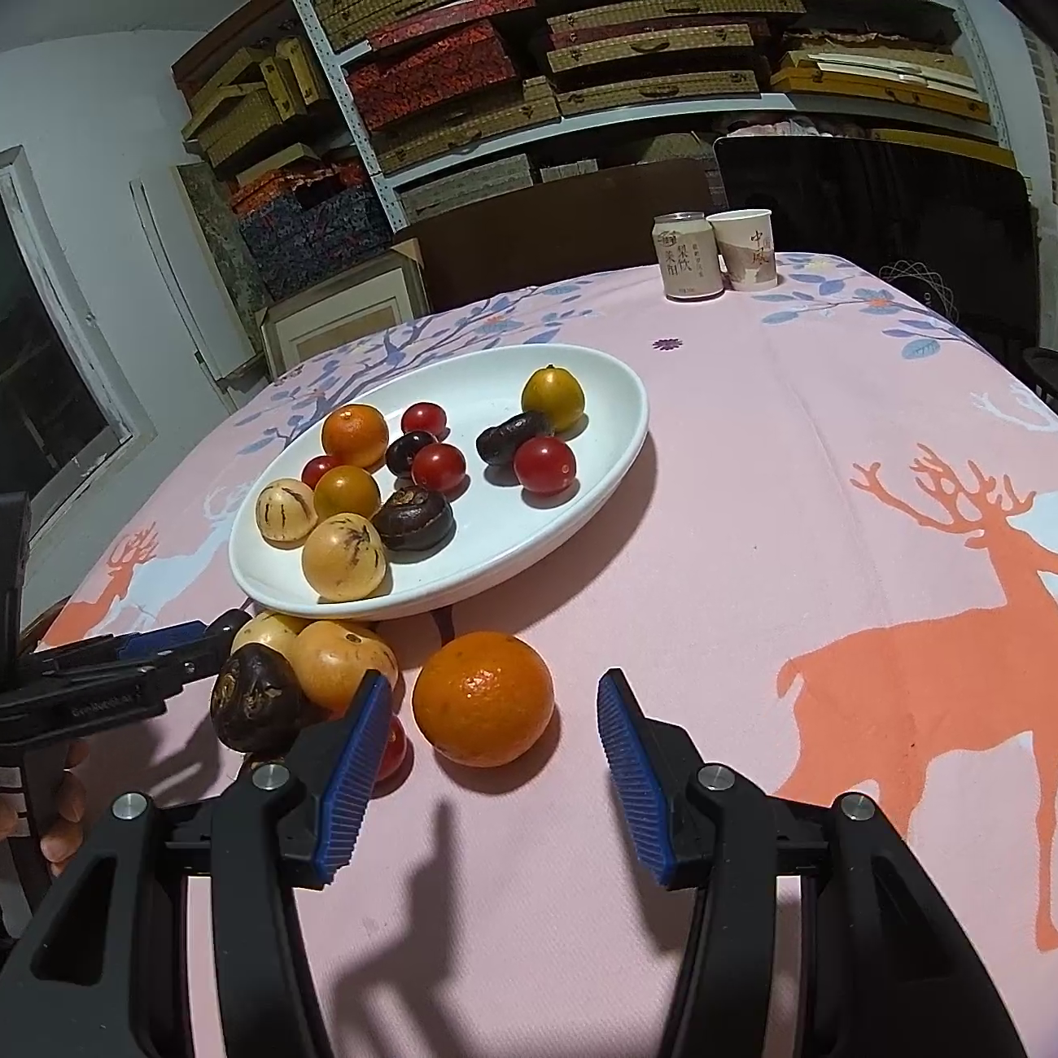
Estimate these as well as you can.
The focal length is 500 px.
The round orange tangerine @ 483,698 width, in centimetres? 4.3 cm
